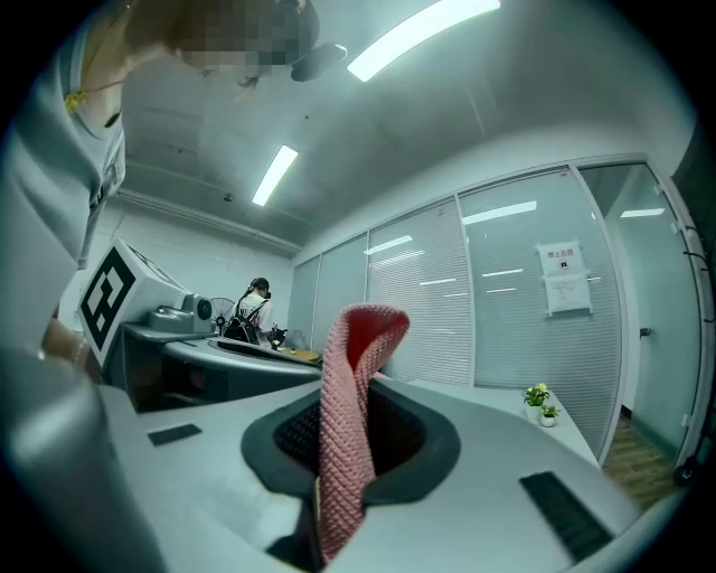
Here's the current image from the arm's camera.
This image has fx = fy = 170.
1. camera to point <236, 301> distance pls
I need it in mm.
2609
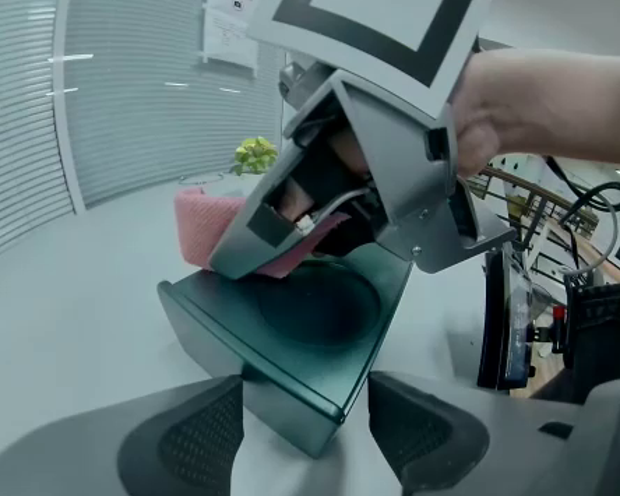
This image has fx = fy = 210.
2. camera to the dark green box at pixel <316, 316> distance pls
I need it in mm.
113
